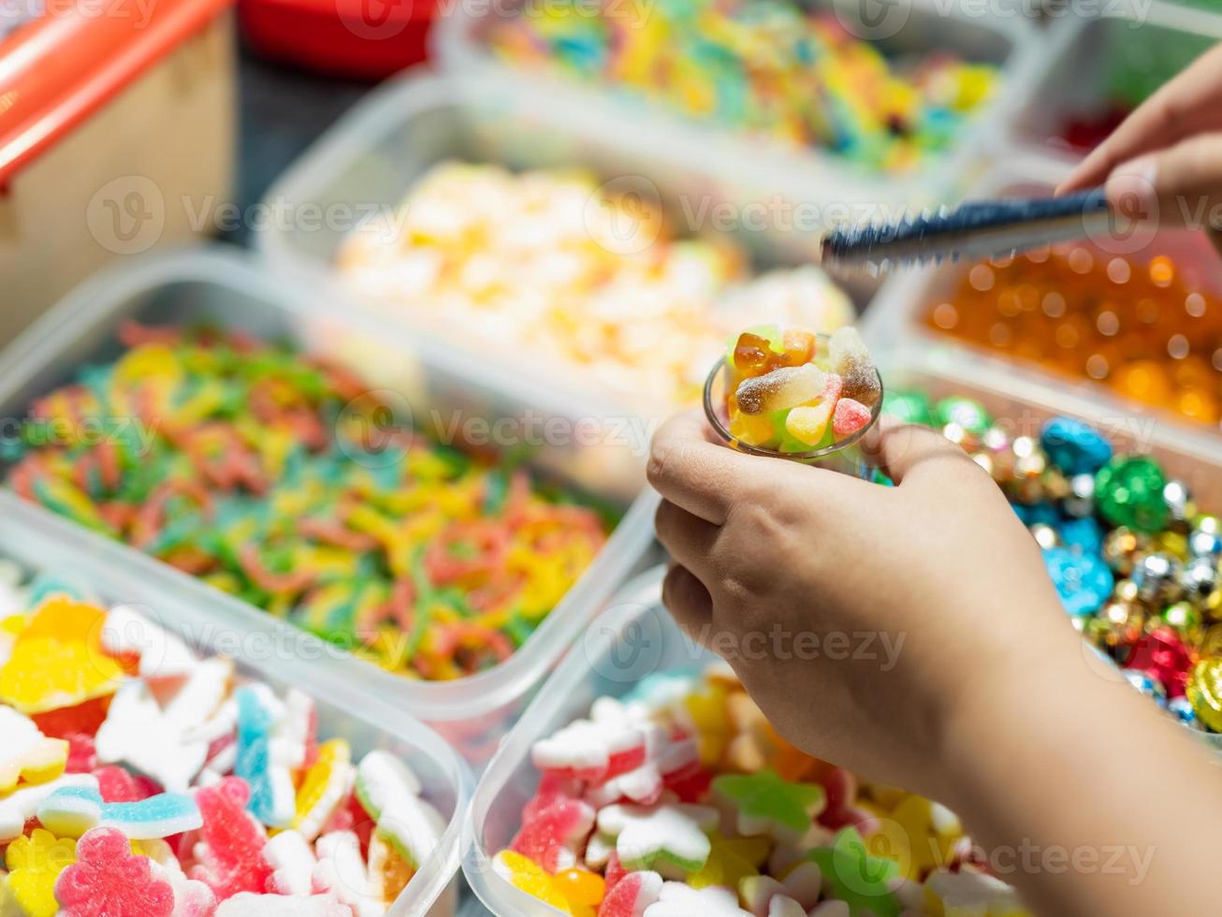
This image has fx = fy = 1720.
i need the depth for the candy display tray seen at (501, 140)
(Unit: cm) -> 88
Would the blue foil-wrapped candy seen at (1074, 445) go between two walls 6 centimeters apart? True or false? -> True
